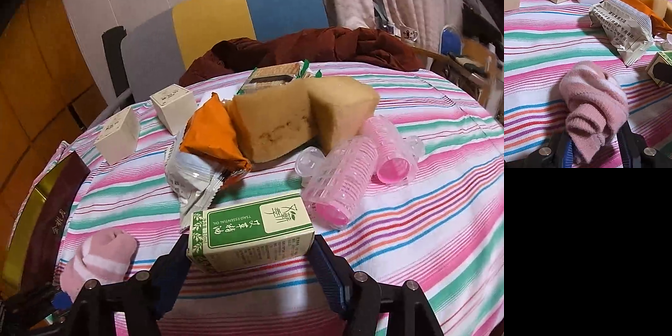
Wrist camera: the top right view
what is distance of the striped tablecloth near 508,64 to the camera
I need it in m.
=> about 0.143 meters
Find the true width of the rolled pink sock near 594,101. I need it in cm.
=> about 3.9 centimeters
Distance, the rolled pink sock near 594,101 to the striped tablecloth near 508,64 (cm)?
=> about 10.1 centimeters
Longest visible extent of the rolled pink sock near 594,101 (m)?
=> about 0.061 meters
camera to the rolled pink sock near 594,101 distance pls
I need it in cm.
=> about 9.8 centimeters
